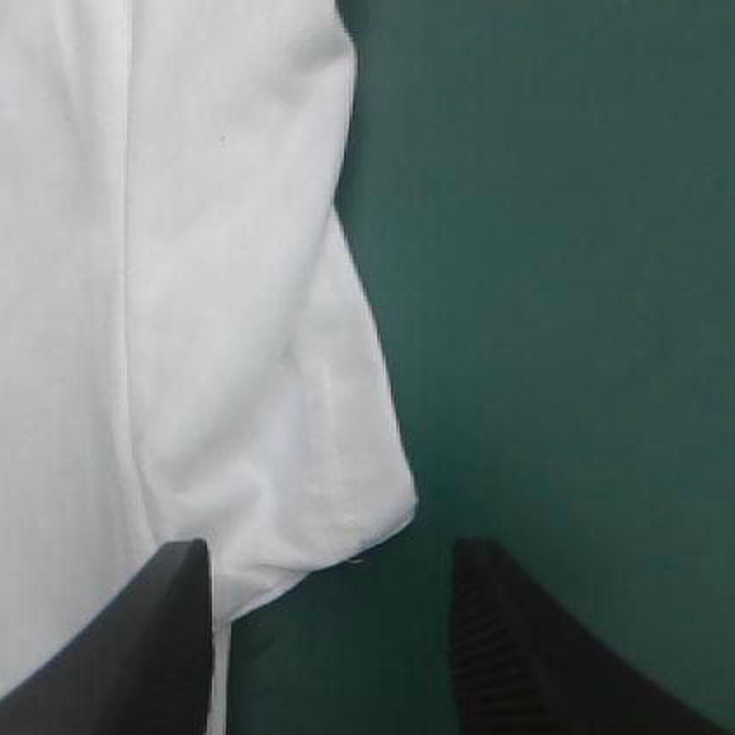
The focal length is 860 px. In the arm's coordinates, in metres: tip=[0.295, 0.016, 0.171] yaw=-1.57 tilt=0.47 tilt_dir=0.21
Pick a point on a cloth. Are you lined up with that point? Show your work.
Cloth: at (66, 329)
Spot straight below the gripper: (354, 547)
Gap right in the image ~ -0.071 m
Gap up in the image ~ 0.051 m
Image right, in the arm's axes = (cos(yaw), sin(yaw)) = (cos(-1.57), sin(-1.57)) = (0.001, -1.000)
Image up, in the arm's axes = (-sin(yaw), cos(yaw)) = (1.000, 0.001)
Move = gap right * image right + gap up * image up = -0.071 * (0.001, -1.000) + 0.051 * (1.000, 0.001) = (0.051, 0.071) m
Target = tip + move = (0.295, 0.016) + (0.051, 0.071) = (0.346, 0.087) m
Length of the move = sqrt(0.051**2 + 0.071**2) = 0.087 m
Lined up (within 0.02 m)? 0.087 >= 0.02, so no
